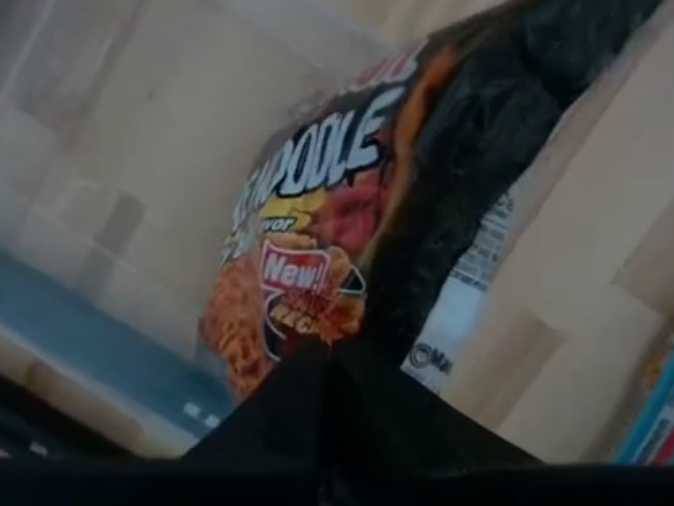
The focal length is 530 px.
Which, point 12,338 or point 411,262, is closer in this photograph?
point 411,262

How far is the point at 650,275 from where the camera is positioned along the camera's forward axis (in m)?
0.232

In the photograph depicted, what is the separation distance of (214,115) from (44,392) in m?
0.151

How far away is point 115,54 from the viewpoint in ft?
0.698

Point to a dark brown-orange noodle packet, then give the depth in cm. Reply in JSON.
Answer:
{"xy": [317, 217], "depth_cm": 11.9}

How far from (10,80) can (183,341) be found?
5.35 inches

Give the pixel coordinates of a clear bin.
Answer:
(10, 167)

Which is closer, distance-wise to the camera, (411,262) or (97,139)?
(411,262)

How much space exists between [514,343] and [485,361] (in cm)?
1.5

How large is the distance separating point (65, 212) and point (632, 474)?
0.773 ft

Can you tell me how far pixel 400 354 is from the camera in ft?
0.334

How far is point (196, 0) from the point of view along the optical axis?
210 millimetres

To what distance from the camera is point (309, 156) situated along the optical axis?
132 millimetres

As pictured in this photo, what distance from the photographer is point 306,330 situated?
4.40 inches

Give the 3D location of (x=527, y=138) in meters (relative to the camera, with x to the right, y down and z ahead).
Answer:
(0.032, -0.020, 0.093)

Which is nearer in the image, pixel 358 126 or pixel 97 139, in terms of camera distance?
pixel 358 126

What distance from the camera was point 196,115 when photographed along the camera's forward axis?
0.713 ft

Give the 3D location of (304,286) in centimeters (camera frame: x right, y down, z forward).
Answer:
(-0.7, 0.8, 11.6)

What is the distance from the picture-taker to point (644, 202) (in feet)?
0.744
